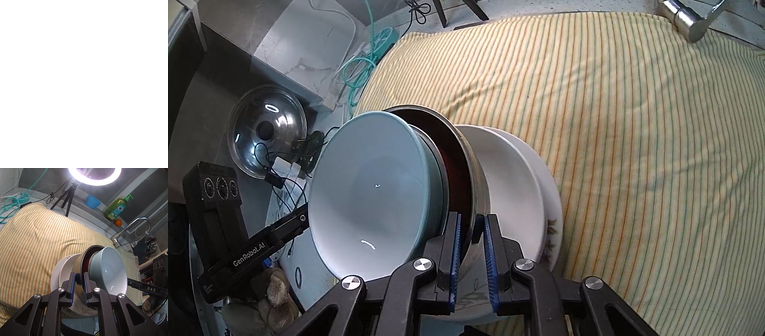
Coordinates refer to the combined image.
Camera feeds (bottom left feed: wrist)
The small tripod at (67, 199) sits 38.0 cm from the camera.
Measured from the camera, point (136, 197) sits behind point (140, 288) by 33.3 cm.
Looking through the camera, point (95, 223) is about 56.7 cm away.
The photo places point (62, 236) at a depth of 28.8 cm.
